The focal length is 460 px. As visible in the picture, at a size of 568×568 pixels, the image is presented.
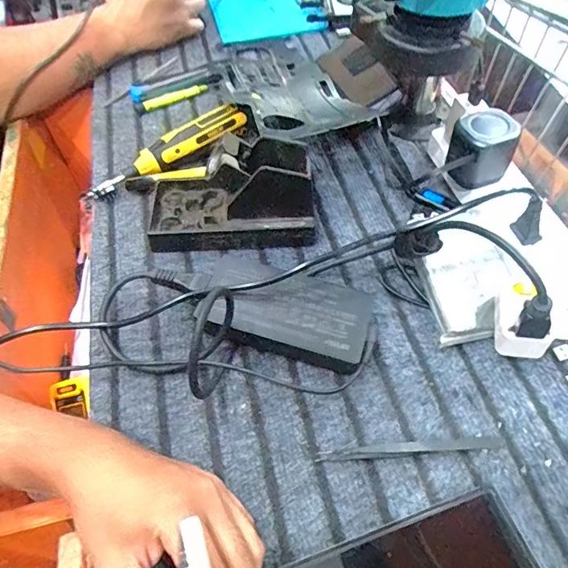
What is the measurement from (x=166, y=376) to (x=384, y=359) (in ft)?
0.584

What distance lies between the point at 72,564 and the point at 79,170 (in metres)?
0.603

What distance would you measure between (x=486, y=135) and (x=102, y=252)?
1.253ft

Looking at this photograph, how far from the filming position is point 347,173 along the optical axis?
513mm

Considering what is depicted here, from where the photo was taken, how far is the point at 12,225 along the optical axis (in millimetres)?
489

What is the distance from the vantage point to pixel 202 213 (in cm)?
46.5

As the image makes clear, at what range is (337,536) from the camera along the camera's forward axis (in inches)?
11.58

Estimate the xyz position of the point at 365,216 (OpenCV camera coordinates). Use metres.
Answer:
(0.085, -0.069, 0.473)

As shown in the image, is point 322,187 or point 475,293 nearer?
point 475,293

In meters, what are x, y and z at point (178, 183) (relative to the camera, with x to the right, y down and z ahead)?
(-0.111, -0.104, 0.486)

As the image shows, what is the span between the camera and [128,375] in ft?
1.213

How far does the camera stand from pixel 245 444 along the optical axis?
0.334 meters

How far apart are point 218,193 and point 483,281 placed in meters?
0.270

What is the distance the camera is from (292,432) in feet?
1.109

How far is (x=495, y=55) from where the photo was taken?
57.8 centimetres

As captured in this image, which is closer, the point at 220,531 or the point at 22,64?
the point at 220,531

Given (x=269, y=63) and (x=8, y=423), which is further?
(x=269, y=63)

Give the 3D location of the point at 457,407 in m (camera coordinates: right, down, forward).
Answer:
(0.133, 0.095, 0.342)

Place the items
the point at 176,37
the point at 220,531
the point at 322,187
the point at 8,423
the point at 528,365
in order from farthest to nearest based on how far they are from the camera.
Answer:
the point at 176,37
the point at 322,187
the point at 528,365
the point at 8,423
the point at 220,531

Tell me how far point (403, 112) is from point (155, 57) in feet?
1.218

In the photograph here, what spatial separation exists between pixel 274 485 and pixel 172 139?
375mm

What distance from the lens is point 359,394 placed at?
35.5 cm

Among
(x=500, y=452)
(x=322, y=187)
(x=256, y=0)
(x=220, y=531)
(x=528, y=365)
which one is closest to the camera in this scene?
(x=220, y=531)
